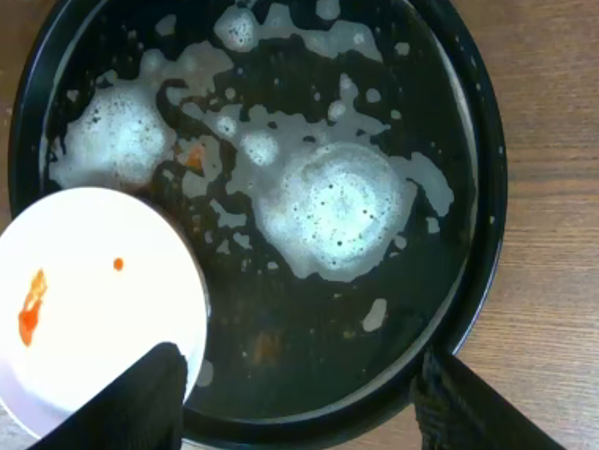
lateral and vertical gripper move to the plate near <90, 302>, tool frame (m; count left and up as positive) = (+0.16, -0.17)
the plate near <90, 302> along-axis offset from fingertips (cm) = 24
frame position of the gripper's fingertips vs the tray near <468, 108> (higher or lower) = lower
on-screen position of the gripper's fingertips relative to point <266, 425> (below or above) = above
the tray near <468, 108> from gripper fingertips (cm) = 23
